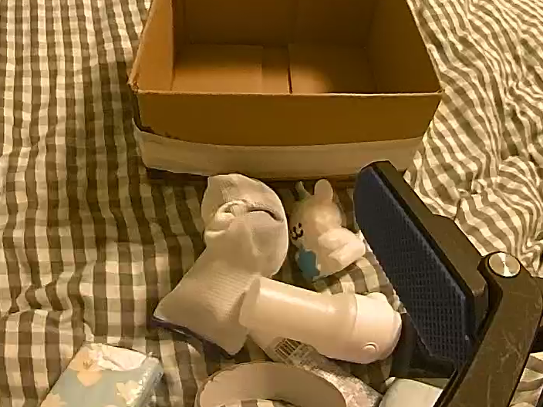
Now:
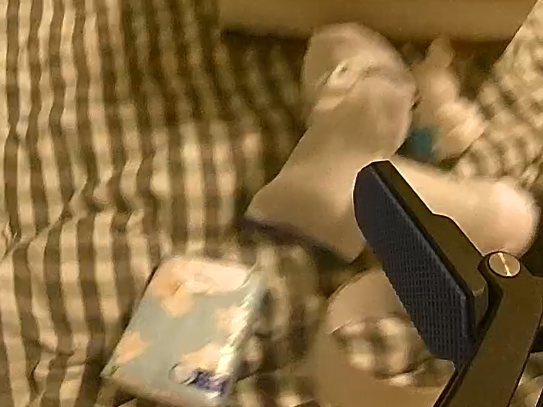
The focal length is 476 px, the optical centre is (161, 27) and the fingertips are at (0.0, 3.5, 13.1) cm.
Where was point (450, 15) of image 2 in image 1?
[338, 158]
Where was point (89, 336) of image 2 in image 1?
[24, 400]
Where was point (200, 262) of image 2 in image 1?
[110, 348]
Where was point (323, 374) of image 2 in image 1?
out of view
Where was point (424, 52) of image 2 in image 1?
[311, 189]
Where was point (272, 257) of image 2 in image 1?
[170, 350]
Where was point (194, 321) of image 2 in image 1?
[100, 389]
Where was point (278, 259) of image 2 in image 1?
[175, 351]
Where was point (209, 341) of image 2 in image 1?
[109, 403]
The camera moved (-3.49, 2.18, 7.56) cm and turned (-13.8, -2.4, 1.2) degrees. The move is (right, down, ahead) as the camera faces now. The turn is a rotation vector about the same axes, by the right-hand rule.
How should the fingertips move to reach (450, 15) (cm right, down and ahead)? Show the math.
In image 1: (338, 158)
Lens distortion: too large to triangulate
Depth: about 26.5 cm
Right of the camera: about 18.6 cm
Down from the camera: about -0.8 cm
From the fingertips = (right, down, depth) - fingertips = (18.6, -0.8, 26.5) - (0.0, 3.5, 13.1) = (18.6, -4.3, 13.4) cm
Is that point where the fingertips would close? no
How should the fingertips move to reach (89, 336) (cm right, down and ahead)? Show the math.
In image 1: (24, 400)
Lens distortion: too large to triangulate
Depth: about 19.7 cm
Right of the camera: about -3.5 cm
Down from the camera: about 15.2 cm
From the fingertips = (right, down, depth) - fingertips = (-3.5, 15.2, 19.7) - (0.0, 3.5, 13.1) = (-3.5, 11.7, 6.6) cm
Is that point where the fingertips would close? no
